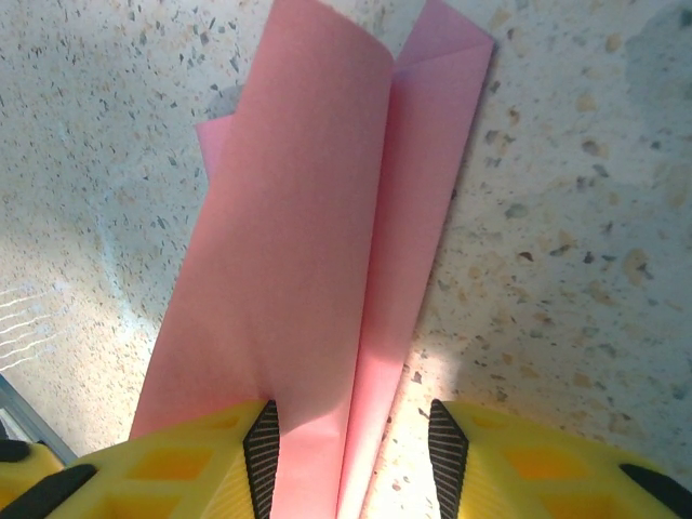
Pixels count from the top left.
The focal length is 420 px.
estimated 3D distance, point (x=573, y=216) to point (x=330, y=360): 2 inches
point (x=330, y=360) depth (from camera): 4 inches
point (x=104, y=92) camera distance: 6 inches
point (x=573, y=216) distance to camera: 3 inches
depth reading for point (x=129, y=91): 5 inches
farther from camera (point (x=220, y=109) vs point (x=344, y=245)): point (x=220, y=109)
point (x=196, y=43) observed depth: 4 inches
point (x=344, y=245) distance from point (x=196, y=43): 3 inches
